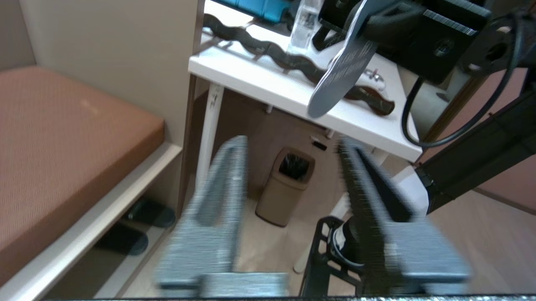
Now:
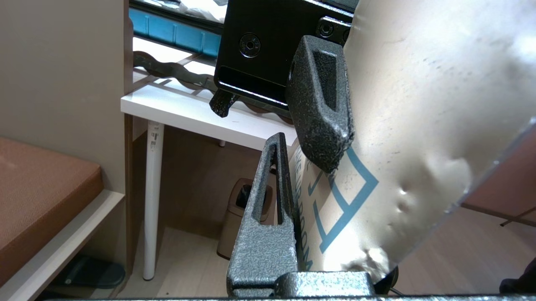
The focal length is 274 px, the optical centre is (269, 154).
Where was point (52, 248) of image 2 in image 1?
[124, 186]
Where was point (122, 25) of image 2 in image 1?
out of view
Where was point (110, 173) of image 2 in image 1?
[171, 127]
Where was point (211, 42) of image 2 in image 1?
[274, 5]
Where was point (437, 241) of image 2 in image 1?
[480, 238]
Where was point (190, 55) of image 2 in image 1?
[251, 19]
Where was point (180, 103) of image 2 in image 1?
[241, 67]
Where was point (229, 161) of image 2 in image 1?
[274, 129]
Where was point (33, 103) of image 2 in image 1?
[113, 57]
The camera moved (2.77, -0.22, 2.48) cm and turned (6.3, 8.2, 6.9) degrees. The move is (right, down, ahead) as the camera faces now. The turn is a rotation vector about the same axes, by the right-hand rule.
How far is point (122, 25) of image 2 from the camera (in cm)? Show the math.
Match in image 1: out of view, so can't triangulate
Depth ~ 53.7 cm
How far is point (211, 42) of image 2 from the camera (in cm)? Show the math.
Match in image 1: (274, 5)
Lens distortion: small
With the camera's turn undone = (274, 5) rotated by (-6.3, -8.2, -6.9) degrees = (220, 43)
Parallax in x = 220 - 211 = 9 px, too small to triangulate
Depth ~ 97.0 cm
